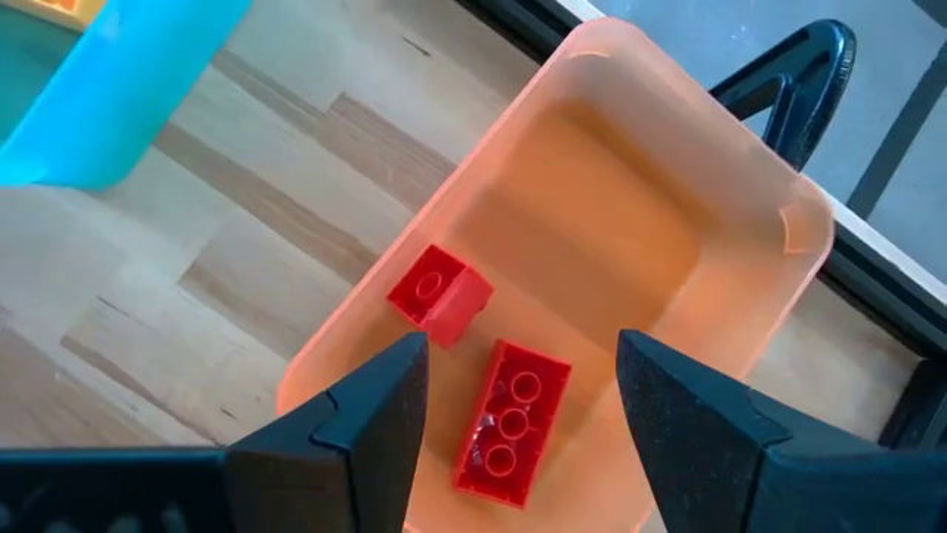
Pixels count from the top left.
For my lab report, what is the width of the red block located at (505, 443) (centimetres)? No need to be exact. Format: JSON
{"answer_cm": 3}

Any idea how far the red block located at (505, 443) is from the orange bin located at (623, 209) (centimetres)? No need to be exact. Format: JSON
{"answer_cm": 13}

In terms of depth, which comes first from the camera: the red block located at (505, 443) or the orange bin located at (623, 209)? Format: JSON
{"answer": "red block"}

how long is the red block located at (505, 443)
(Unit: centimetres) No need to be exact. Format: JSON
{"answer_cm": 7}

